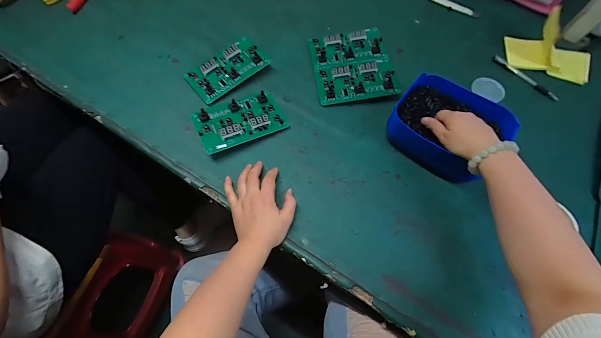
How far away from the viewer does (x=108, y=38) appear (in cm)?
66.4

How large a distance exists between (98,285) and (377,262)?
2.237 feet

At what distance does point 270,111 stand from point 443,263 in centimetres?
41.1

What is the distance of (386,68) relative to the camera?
2.017 ft

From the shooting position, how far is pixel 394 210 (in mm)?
495

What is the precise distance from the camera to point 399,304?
0.43 metres

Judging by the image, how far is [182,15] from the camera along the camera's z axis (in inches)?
27.31

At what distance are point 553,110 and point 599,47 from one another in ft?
0.86

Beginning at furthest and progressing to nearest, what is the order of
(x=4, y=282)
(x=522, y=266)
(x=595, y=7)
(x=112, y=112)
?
1. (x=595, y=7)
2. (x=112, y=112)
3. (x=4, y=282)
4. (x=522, y=266)

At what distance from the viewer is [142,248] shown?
93.3cm

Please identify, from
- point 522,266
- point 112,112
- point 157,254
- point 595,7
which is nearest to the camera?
point 522,266

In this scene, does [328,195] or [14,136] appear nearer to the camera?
[328,195]

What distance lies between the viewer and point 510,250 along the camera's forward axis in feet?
1.19

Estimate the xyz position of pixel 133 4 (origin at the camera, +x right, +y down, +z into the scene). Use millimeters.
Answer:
(-419, -413, 713)

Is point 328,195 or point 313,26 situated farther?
point 313,26

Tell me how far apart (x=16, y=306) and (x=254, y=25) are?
731 millimetres

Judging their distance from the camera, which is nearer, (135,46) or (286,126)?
(286,126)

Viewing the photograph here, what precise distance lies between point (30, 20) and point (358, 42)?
2.622 ft

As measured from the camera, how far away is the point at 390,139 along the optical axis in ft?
1.79

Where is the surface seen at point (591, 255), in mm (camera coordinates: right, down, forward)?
(328, 98, 320)

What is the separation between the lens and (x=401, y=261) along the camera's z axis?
18.06 inches

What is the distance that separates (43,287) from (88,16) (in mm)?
622

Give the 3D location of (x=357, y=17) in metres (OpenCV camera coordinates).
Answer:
(0.148, -0.394, 0.736)
